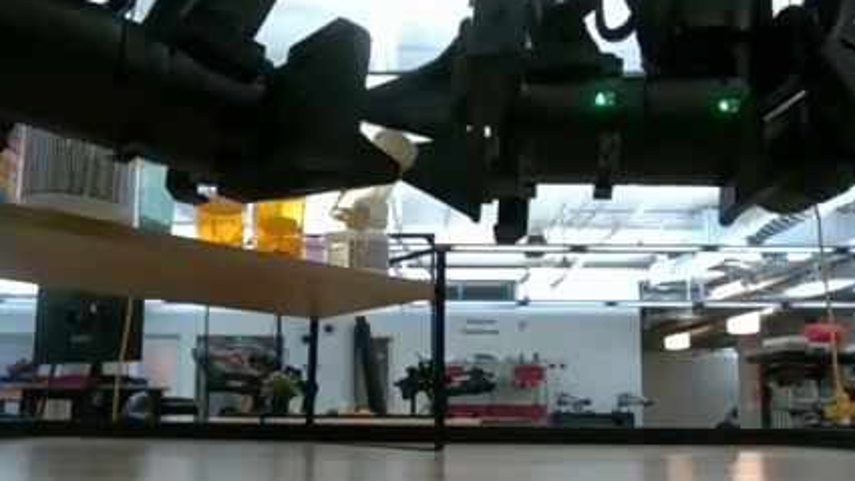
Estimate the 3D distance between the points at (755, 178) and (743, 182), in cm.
0.6
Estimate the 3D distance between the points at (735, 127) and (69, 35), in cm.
29.9
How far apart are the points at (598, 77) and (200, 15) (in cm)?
19.8
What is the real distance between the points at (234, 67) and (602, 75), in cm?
18.7
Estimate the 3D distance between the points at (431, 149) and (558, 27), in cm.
10.1
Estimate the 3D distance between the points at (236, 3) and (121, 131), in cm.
8.1
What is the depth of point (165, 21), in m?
0.282
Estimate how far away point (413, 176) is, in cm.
40.2
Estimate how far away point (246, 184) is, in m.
0.363
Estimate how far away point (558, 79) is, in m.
0.344
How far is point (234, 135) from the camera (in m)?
0.304
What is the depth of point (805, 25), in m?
0.320
